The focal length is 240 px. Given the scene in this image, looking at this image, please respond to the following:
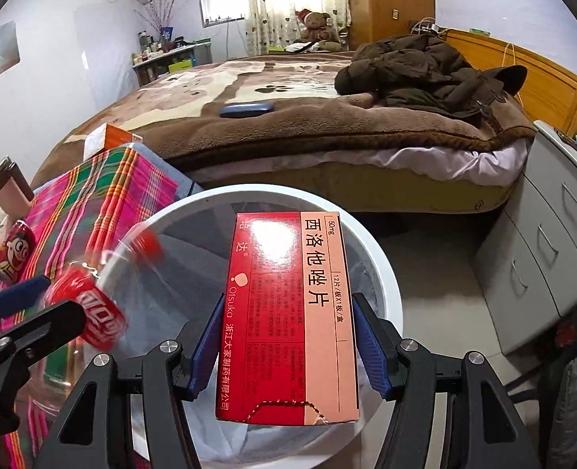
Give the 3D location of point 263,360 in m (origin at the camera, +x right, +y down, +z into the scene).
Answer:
(-0.010, 0.050, 0.088)

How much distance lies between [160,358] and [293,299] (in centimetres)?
6.1

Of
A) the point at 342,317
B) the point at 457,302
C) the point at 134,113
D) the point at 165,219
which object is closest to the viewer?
the point at 342,317

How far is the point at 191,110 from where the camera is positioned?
62.8 cm

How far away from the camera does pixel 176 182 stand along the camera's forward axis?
1.454 feet

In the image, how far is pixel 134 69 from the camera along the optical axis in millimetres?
1615

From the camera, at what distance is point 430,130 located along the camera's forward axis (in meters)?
0.45

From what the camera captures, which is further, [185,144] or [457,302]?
[457,302]

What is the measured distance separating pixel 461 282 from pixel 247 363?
85.1 centimetres

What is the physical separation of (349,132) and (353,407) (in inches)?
18.83

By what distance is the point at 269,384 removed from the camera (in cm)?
8.1

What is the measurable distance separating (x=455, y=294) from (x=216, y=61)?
2.70m

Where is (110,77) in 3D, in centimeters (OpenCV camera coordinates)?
(-151.5, -136.4, 134.6)

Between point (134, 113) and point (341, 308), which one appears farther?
point (134, 113)

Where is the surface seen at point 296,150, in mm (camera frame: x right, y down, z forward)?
(16, -169, 471)

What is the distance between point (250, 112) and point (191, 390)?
0.60m

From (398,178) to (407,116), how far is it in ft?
0.49

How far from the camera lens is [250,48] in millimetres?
1870

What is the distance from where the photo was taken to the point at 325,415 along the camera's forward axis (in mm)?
72

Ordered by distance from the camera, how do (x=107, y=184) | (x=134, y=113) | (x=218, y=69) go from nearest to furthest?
(x=107, y=184), (x=134, y=113), (x=218, y=69)

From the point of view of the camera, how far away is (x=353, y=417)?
70mm

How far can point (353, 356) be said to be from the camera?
3.44 inches

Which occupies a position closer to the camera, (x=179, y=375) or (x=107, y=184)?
(x=179, y=375)
